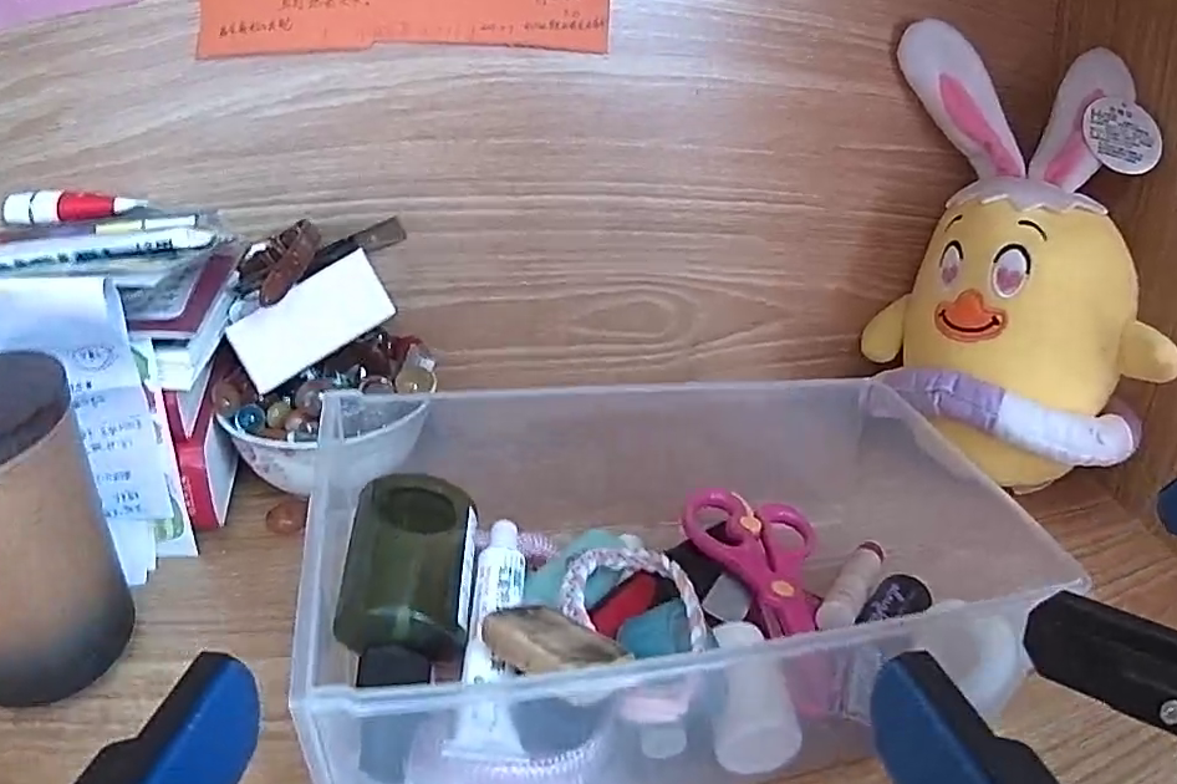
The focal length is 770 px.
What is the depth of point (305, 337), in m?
0.322
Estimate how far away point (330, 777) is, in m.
0.182
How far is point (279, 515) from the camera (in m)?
0.344
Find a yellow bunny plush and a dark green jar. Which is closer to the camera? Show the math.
Yellow bunny plush: pixel (1018, 329), depth ~ 34.6 cm
Dark green jar: pixel (403, 594), depth ~ 21.8 cm
Compare the depths: 21.8 < 34.6
Closer: dark green jar
